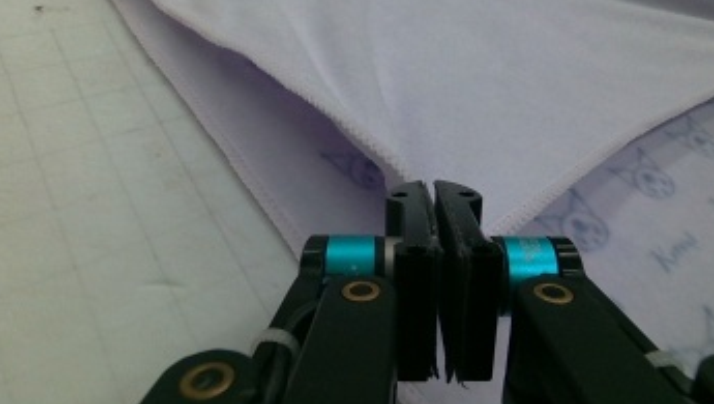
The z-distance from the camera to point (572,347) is 6 cm.
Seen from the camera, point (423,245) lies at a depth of 8 cm.
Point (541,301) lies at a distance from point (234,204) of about 11 cm.
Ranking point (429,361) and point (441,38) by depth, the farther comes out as point (441,38).
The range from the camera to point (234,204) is 15 cm.
